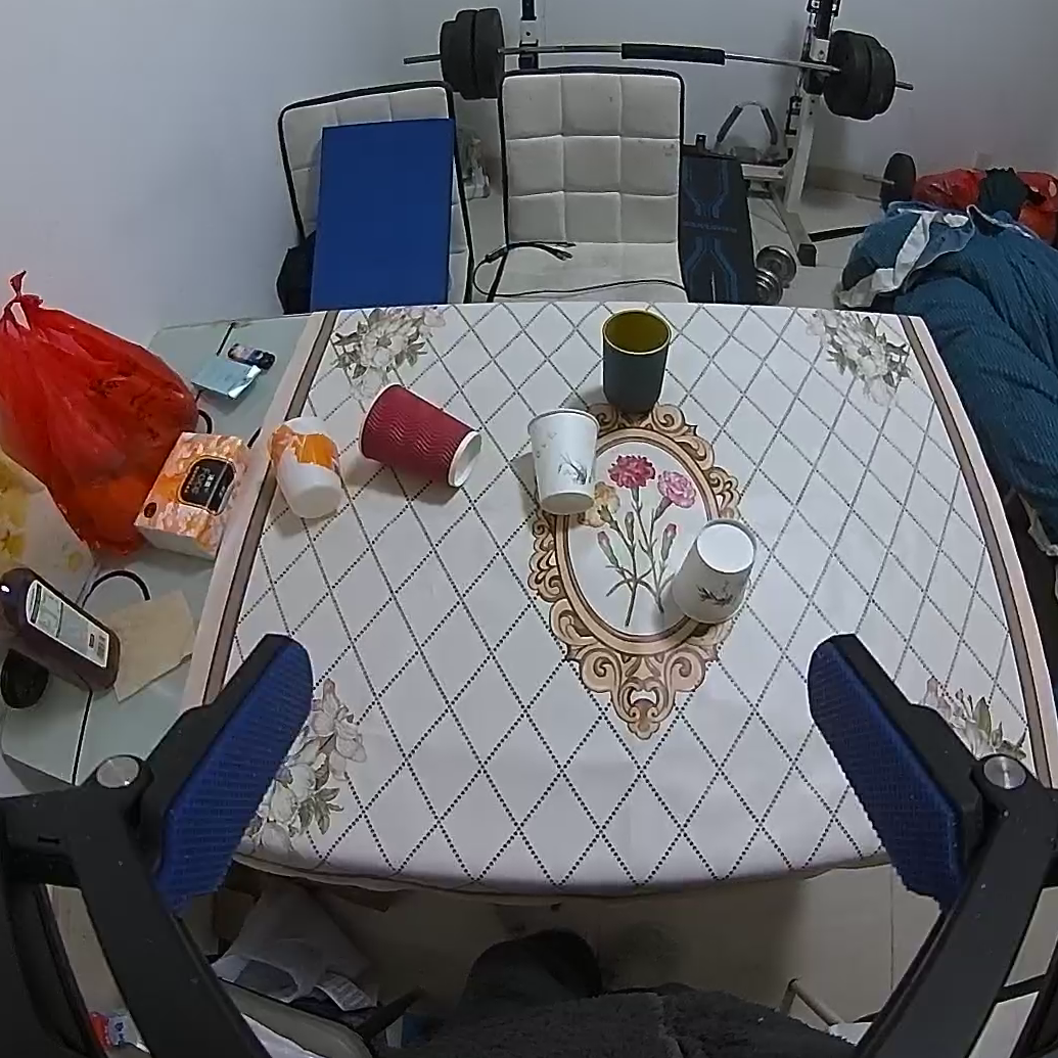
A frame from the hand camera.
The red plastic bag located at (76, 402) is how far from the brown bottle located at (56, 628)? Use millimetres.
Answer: 252mm
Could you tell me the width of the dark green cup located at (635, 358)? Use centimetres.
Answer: 6.7cm
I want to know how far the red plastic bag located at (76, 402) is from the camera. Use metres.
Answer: 0.537m
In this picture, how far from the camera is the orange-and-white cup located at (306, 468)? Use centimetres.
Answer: 60.1cm
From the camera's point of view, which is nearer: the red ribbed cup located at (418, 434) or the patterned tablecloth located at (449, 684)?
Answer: the patterned tablecloth
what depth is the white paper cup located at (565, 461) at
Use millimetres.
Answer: 603mm
